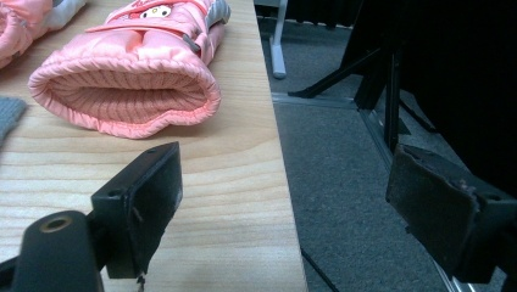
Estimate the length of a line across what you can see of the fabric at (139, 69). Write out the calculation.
Physical span ≈ 8.4 cm
Edges: (38, 69), (207, 69)
Span in pixels = 207 − 38 = 169 px
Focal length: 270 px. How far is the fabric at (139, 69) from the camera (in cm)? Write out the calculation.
Distance = focal length × physical span ÷ span in pixels = 270 × 8.4 ÷ 169 = 13.4 cm
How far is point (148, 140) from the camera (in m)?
0.166
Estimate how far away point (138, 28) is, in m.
0.154
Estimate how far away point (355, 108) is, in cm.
131.9
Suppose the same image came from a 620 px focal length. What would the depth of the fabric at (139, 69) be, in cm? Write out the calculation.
Distance = focal length × physical span ÷ span in pixels = 620 × 8.4 ÷ 169 = 30.8 cm
